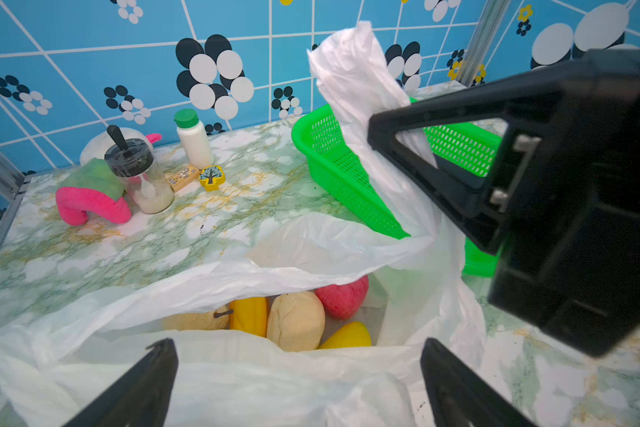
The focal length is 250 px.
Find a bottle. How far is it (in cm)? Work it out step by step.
Position in the image: (191, 131)
Edge pixels: (181, 143), (206, 133)
Span in pixels = √((206 - 181)² + (143 - 133)²) = 27 px
Real span ≈ 5.0 cm
Depth = focal length · real span / span in pixels = 250 · 5.0 / 27 = 46.3 cm
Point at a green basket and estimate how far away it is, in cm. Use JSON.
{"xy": [467, 145], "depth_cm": 44.5}
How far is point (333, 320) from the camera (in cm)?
32.1
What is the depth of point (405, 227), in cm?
15.9
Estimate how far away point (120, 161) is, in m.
0.377
